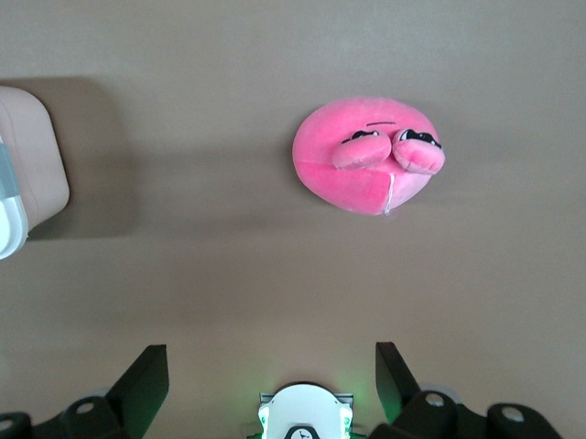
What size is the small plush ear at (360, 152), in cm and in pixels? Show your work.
Physical size ≈ 6.0 cm
Edges: (332, 161), (390, 143)
Apparent size = √((390 − 332)² + (161 − 143)²) = 61 px
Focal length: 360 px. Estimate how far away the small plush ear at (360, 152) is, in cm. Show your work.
Depth = focal length × physical size ÷ apparent size = 360 × 6.0 ÷ 61 = 35.4 cm
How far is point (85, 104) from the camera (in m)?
0.533
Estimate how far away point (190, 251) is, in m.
0.609
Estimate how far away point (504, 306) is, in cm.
61.1
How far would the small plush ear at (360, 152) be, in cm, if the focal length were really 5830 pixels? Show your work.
Depth = focal length × physical size ÷ apparent size = 5830 × 6.0 ÷ 61 = 573.4 cm
